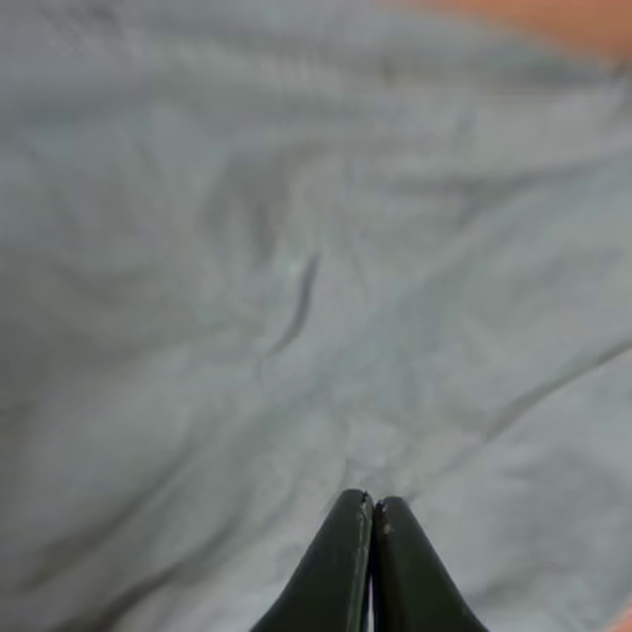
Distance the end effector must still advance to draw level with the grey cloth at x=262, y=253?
0.170 m.
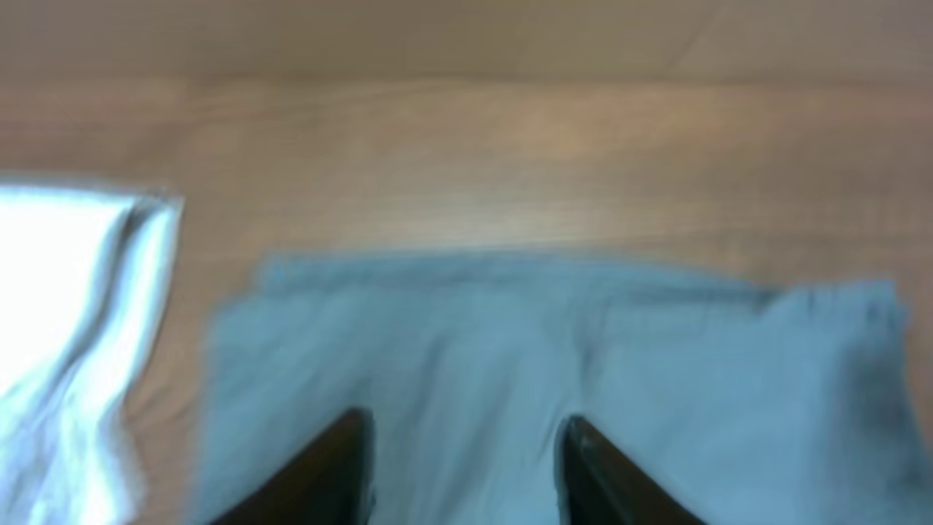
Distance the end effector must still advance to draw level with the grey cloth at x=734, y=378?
0.227 m.
